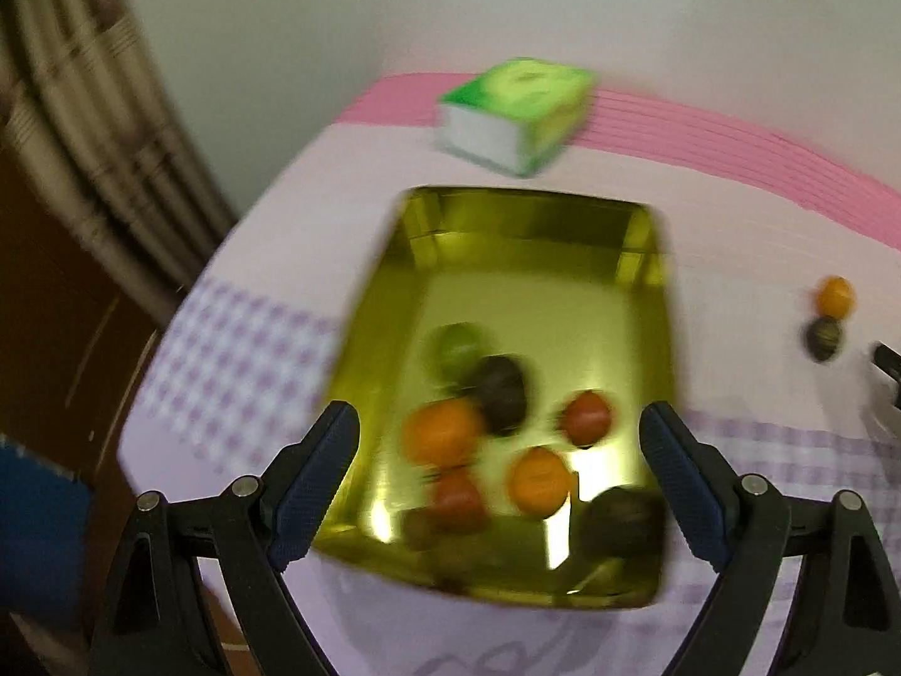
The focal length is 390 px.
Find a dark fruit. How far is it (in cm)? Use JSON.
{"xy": [500, 386], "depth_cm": 19.7}
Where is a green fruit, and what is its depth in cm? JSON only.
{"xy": [461, 343], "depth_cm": 20.9}
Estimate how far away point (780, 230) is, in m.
0.293
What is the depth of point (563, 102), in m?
0.314
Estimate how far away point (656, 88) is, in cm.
41.1
